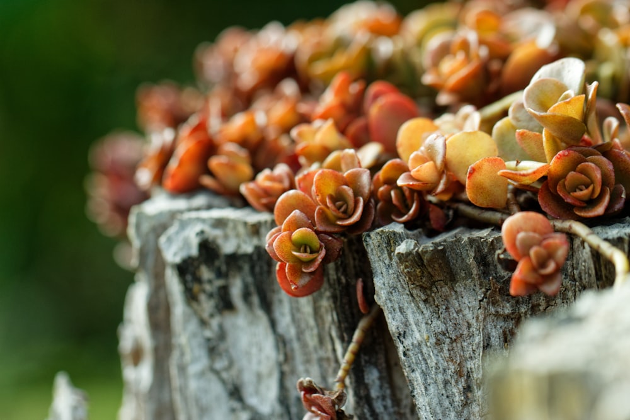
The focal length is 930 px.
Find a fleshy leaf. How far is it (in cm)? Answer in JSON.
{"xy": [564, 73], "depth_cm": 26.4}
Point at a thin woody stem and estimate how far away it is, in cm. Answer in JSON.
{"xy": [356, 345], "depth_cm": 27.2}
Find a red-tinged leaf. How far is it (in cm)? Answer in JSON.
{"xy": [389, 118], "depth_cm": 31.0}
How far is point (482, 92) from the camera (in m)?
0.319
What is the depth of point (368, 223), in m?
0.266
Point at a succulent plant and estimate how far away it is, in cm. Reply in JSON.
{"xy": [581, 186], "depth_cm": 24.9}
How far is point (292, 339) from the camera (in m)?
0.308
